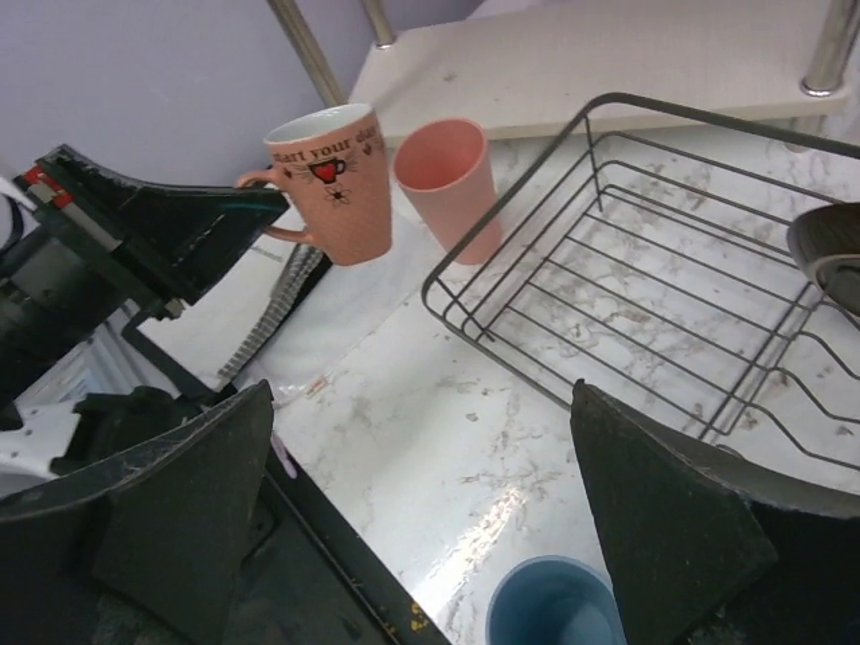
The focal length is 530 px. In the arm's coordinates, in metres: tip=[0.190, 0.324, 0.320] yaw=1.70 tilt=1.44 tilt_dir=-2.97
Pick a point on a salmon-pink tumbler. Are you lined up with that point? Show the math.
Salmon-pink tumbler: pixel (444, 171)
Where the gripper would land, going straight down: (557, 558)
Gap right in the picture ≈ -0.050 m
Gap up in the picture ≈ 0.342 m
Picture right, in the arm's axes = (cos(yaw), sin(yaw)) = (cos(1.70), sin(1.70)) = (-0.129, 0.992)
Picture up, in the arm's axes = (-sin(yaw), cos(yaw)) = (-0.992, -0.129)
Move = gap right · picture right + gap up · picture up = -0.050 · (-0.129, 0.992) + 0.342 · (-0.992, -0.129) = (-0.333, -0.094) m
New position = tip + move = (0.190, 0.324) + (-0.333, -0.094) = (-0.143, 0.230) m
Length of the move = √((-0.333)² + (-0.094)²) = 0.346 m
Lined up (within 0.02 m)? 0.346 ≥ 0.02, so no
